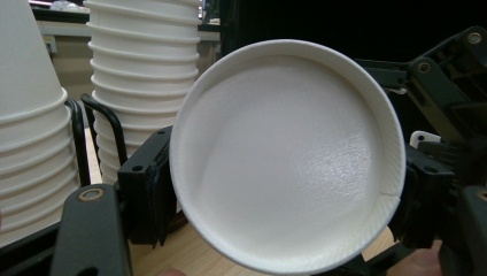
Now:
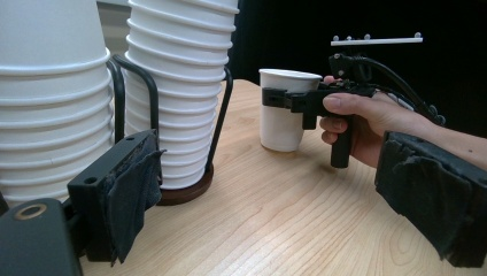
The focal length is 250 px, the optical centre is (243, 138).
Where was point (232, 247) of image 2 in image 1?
out of view
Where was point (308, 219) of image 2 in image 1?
hidden
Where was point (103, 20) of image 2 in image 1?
hidden
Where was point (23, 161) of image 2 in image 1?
out of view
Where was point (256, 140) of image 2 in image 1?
hidden
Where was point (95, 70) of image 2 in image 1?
[49, 114]
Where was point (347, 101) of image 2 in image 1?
hidden
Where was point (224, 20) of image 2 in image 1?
[181, 50]
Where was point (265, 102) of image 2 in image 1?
hidden
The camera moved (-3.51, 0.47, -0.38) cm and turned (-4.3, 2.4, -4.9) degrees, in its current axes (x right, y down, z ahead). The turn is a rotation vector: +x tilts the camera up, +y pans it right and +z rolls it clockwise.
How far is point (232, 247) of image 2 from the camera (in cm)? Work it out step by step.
In image 1: out of view, so can't triangulate
Estimated depth: about 22.1 cm
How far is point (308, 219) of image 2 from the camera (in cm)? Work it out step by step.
In image 1: hidden, so can't triangulate
Estimated depth: about 27.2 cm
